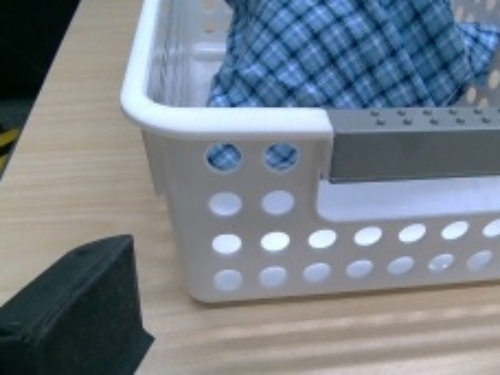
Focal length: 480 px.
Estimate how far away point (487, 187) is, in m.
0.219
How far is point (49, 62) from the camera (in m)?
1.517
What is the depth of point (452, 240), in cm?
15.0
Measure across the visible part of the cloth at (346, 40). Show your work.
Actual size ≈ 12.9 cm
Edges: (229, 40), (498, 40)
Size in the image = 498 - 229 = 269 px
